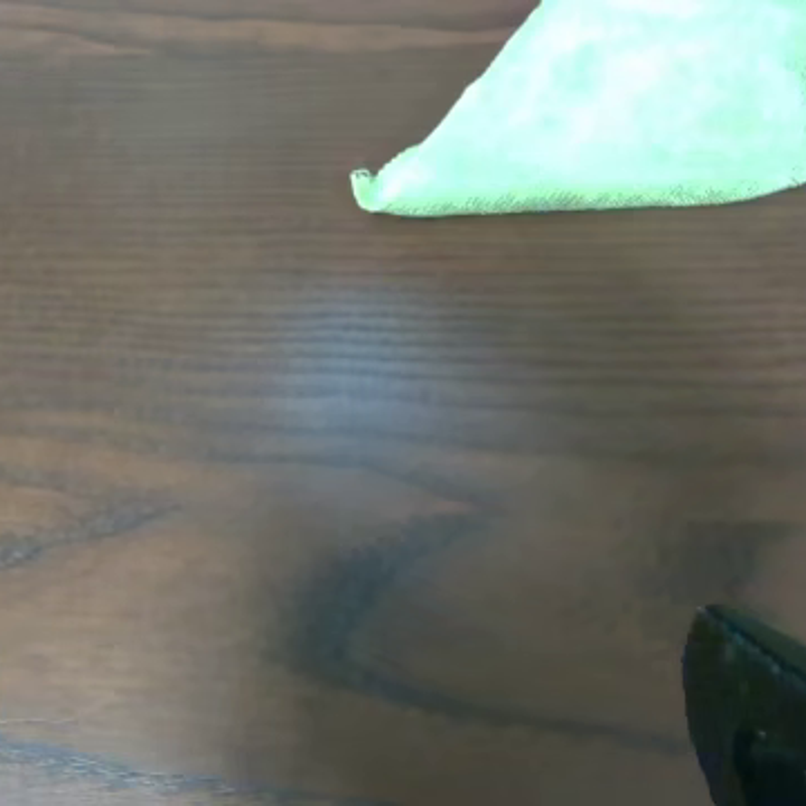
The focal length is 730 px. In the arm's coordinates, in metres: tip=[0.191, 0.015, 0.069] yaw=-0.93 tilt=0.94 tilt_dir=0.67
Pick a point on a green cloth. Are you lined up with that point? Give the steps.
Green cloth: at (650, 101)
Going straight down, the gripper lands at: (334, 725)
Gap right in the picture ≈ 0.102 m
Gap up in the picture ≈ 0.181 m
Picture right, in the arm's axes = (cos(yaw), sin(yaw)) = (cos(-0.93), sin(-0.93)) = (0.598, -0.802)
Picture up, in the arm's axes = (-sin(yaw), cos(yaw)) = (0.802, 0.598)
Move = gap right · picture right + gap up · picture up = 0.102 · (0.598, -0.802) + 0.181 · (0.802, 0.598) = (0.206, 0.026) m
New position = tip + move = (0.191, 0.015) + (0.206, 0.026) = (0.397, 0.041) m
Distance to move = √(0.206² + 0.026²) = 0.208 m
Lined up (within 0.02 m)? 0.208 ≥ 0.02, so no
